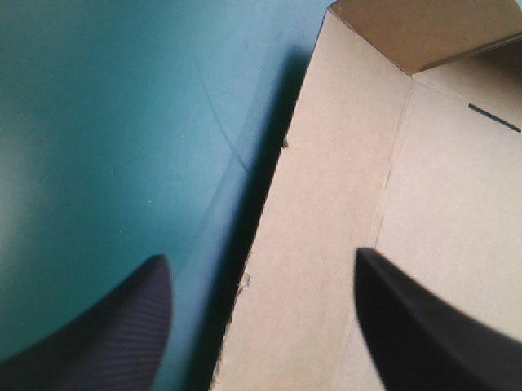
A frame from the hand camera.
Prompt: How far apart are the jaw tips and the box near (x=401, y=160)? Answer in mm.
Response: About 224 millimeters

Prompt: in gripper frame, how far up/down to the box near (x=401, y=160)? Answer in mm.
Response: Down 28 millimeters

